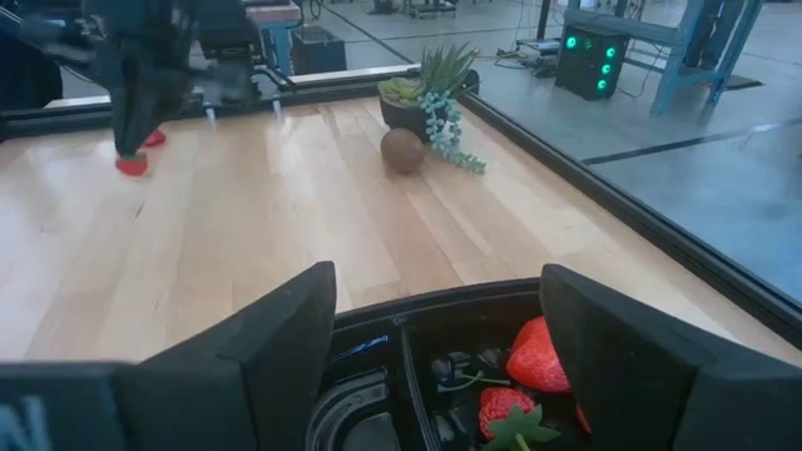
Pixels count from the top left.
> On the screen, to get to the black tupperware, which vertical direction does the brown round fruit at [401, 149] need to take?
down
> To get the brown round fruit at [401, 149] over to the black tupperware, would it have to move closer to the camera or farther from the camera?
closer
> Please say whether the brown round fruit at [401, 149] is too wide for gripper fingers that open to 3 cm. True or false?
true
